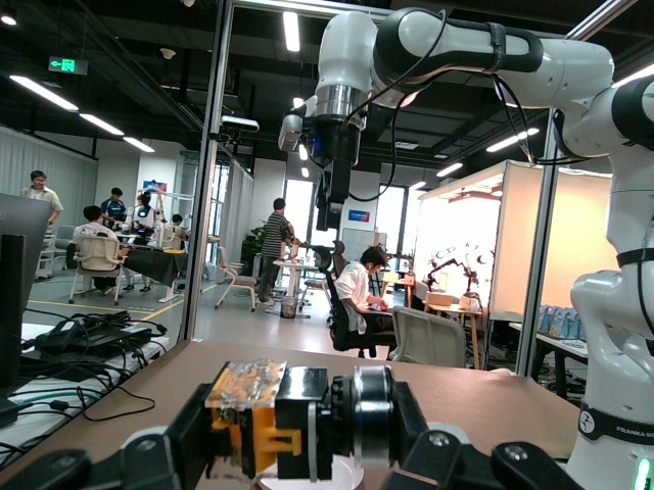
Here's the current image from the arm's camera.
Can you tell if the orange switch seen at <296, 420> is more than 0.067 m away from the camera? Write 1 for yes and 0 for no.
1
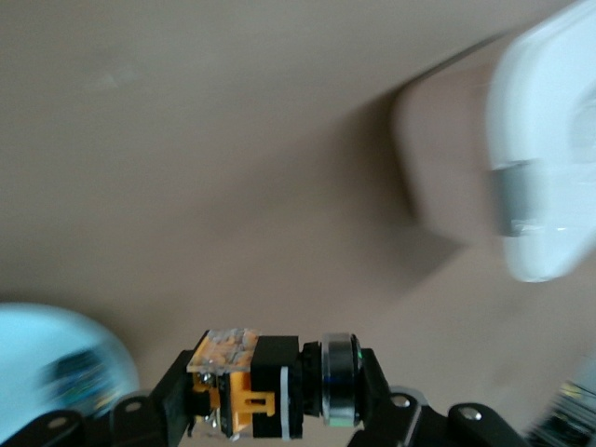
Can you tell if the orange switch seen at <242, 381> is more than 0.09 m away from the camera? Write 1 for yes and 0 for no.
1
